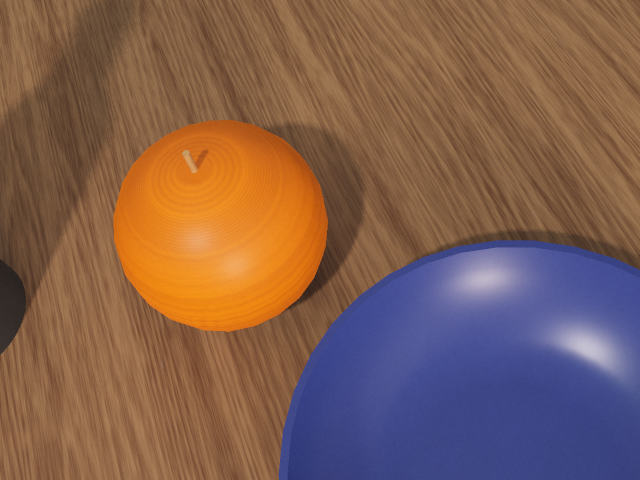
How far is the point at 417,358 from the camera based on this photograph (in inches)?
10.30

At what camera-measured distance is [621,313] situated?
0.817ft

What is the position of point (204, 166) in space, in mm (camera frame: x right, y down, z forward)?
(-41, -26, 236)

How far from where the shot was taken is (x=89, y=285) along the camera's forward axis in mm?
309

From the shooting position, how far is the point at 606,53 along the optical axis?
0.335 m

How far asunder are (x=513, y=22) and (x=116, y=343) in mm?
257

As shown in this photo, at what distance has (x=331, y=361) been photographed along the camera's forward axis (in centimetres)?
24.7

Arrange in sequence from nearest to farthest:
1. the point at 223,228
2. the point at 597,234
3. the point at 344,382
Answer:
the point at 223,228
the point at 344,382
the point at 597,234

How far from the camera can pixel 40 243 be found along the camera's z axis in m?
0.324

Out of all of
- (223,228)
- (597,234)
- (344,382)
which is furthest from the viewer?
(597,234)

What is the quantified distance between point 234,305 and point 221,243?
25 mm

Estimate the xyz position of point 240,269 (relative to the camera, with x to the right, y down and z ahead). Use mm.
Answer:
(-28, 10, 232)

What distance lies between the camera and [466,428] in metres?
0.252

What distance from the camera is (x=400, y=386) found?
259 millimetres

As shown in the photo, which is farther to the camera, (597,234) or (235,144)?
(597,234)

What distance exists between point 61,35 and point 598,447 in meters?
0.355

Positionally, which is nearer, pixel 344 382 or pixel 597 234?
pixel 344 382

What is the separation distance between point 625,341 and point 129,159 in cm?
24.4

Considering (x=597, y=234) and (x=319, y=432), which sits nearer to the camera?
(x=319, y=432)

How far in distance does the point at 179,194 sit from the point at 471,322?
0.123m

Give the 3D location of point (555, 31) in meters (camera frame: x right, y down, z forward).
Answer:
(0.122, -0.108, 0.347)

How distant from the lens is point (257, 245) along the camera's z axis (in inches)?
9.14

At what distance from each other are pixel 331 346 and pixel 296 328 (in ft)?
0.135
